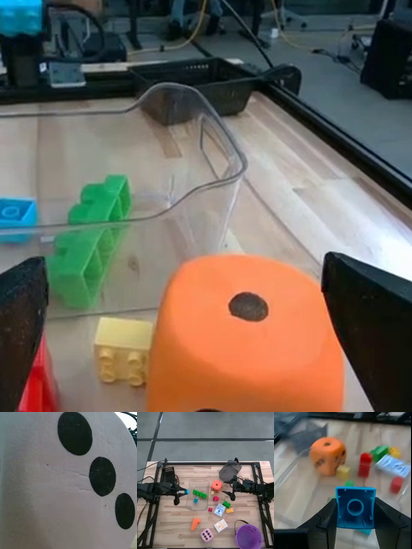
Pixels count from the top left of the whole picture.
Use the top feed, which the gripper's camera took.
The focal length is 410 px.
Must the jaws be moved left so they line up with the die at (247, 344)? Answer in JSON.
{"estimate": false}
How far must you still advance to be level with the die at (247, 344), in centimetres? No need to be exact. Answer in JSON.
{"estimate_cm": 4}
